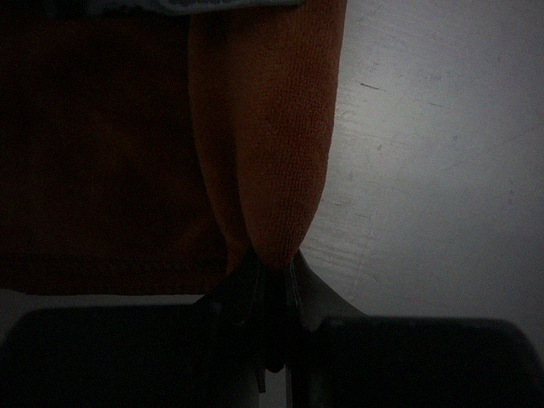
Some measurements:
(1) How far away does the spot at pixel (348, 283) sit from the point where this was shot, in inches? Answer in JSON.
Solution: {"value_in": 7.1}
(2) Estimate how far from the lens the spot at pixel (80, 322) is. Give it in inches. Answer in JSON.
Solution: {"value_in": 1.3}
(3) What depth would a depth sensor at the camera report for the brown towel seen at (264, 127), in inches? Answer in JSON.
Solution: {"value_in": 4.6}
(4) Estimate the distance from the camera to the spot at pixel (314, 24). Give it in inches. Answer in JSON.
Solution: {"value_in": 4.6}
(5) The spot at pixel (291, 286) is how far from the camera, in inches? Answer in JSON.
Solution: {"value_in": 3.7}
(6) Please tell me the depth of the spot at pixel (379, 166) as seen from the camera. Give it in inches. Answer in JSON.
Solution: {"value_in": 6.7}
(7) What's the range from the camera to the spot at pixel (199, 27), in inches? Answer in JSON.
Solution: {"value_in": 5.0}
